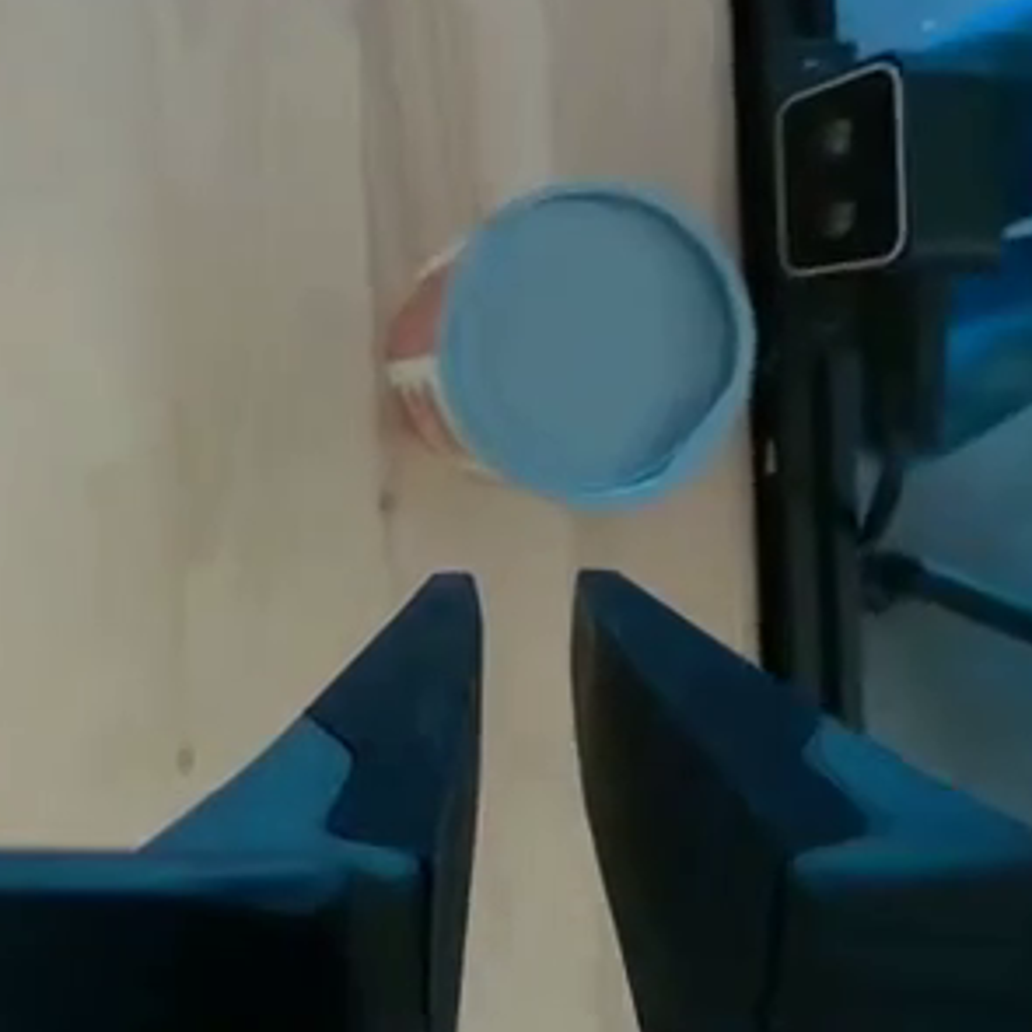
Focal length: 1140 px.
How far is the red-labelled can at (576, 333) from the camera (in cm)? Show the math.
True size: about 6.3 cm
Edges: (520, 484), (632, 186)
Size in the image = sqrt((632 - 520)^2 + (484 - 186)^2) = 318 px
Distance = focal length * true size / size in the image = 1140 * 6.3 / 318 = 22.6 cm
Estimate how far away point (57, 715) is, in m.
0.257
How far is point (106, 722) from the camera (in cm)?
25.9
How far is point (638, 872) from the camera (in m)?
0.081
